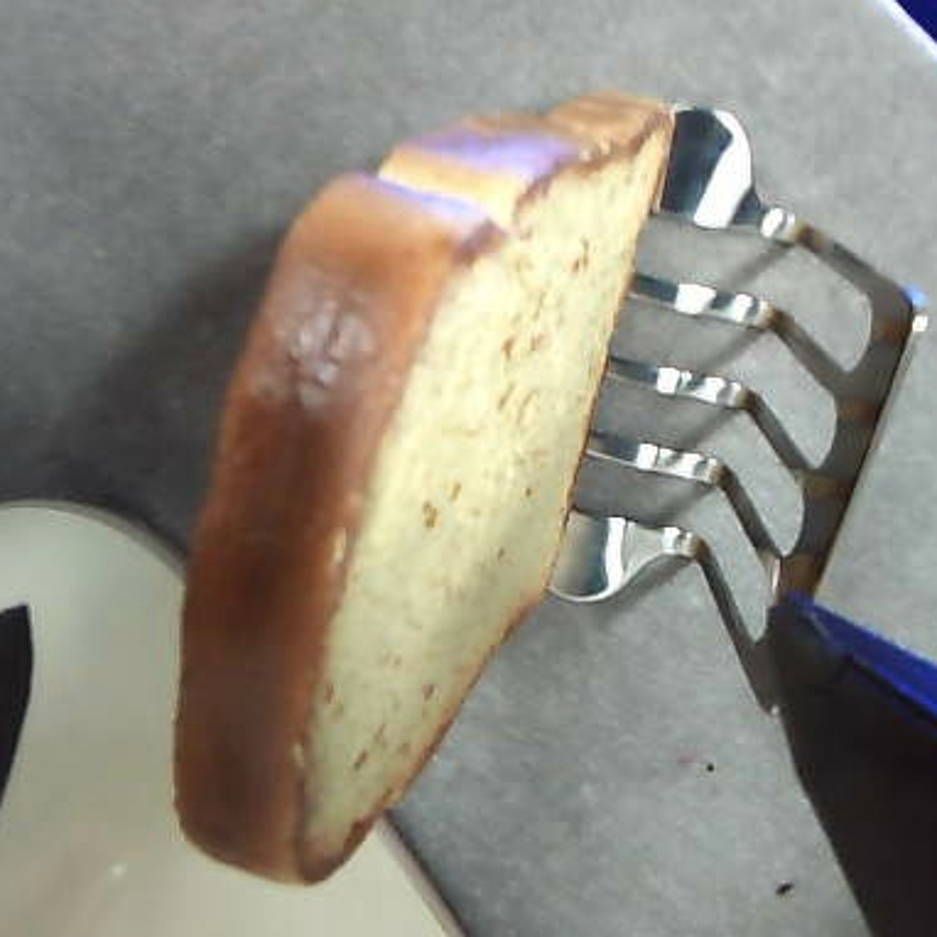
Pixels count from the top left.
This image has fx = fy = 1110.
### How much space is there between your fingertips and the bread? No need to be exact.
Approximately 3 centimeters.

